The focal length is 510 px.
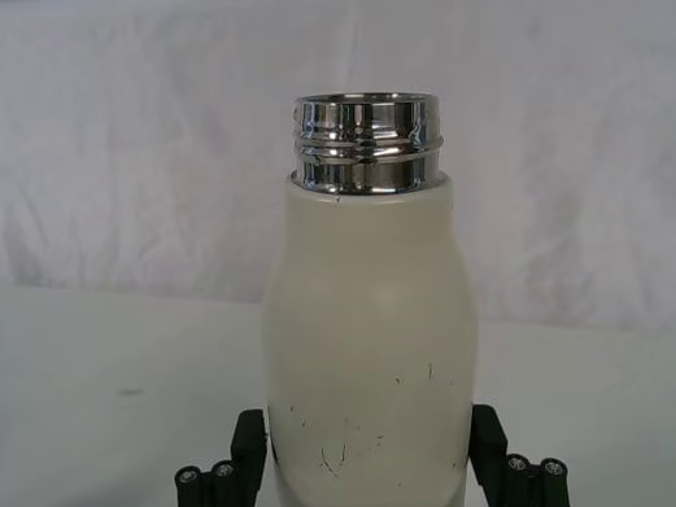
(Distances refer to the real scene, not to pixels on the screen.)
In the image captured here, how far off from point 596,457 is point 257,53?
0.45 metres

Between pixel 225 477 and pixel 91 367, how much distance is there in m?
0.35

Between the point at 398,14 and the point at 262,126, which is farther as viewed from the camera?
the point at 262,126

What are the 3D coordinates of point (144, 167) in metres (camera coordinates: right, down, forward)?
(-0.219, -0.097, 0.585)

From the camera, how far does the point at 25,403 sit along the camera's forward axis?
0.40m

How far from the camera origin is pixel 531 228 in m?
0.50

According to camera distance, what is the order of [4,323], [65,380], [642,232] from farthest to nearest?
1. [4,323]
2. [642,232]
3. [65,380]

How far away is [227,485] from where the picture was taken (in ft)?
0.47

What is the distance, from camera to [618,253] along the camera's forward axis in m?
0.49

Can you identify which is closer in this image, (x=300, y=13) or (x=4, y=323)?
(x=300, y=13)

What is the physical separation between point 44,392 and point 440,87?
0.43 meters

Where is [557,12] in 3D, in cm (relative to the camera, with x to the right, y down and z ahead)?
(18.8, -20.8, 43.4)

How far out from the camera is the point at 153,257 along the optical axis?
0.63 metres

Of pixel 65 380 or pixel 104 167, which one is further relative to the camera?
pixel 104 167

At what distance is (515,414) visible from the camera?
1.208ft

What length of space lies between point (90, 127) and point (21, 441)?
36.2cm

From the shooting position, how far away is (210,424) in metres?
0.37

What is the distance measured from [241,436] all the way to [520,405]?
0.28 meters

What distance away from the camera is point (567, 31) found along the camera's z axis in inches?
17.19

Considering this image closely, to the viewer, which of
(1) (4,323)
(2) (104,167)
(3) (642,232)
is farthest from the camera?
(2) (104,167)

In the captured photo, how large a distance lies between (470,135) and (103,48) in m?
0.40

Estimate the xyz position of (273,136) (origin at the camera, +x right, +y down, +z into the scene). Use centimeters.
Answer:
(-6.7, -12.2, 53.4)

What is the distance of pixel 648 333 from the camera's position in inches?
18.28
